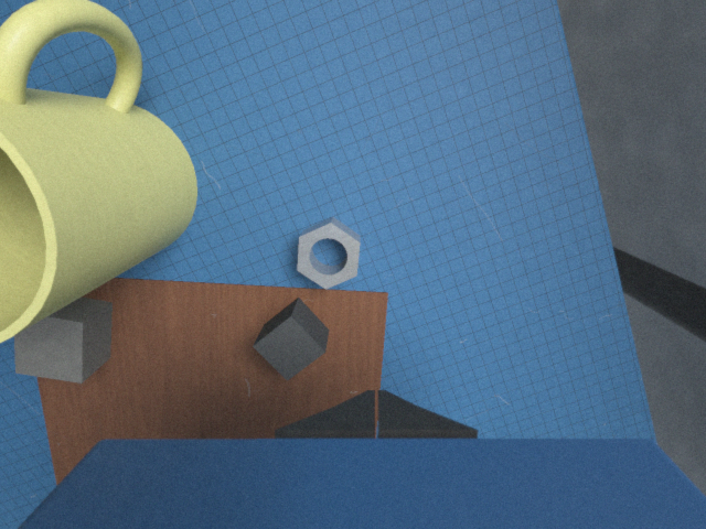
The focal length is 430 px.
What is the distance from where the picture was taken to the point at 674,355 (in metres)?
0.549

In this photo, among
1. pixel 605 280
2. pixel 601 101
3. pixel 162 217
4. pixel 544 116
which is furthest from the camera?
pixel 601 101

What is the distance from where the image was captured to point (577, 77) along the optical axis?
0.536 m

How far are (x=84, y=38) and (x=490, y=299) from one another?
252 millimetres

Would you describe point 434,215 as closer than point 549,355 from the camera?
Yes

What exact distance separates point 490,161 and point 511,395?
5.88 inches

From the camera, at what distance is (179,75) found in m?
0.219

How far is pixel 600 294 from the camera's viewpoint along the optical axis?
0.248 meters

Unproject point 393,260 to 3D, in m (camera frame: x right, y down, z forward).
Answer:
(0.024, -0.002, 0.245)

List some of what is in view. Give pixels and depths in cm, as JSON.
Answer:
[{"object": "nut", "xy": [320, 269], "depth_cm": 23.5}, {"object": "mug", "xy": [71, 165], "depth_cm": 14.0}, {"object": "block", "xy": [292, 339], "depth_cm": 22.9}]

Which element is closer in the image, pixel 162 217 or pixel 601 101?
pixel 162 217

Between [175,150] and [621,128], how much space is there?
0.493 m

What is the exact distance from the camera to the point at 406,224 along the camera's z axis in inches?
9.39

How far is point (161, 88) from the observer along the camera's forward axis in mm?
221

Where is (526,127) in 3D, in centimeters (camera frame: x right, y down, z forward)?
(9.3, -7.3, 22.1)

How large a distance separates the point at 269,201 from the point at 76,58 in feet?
0.373

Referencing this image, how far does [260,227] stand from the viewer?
0.791 feet

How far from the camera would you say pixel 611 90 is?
0.474m
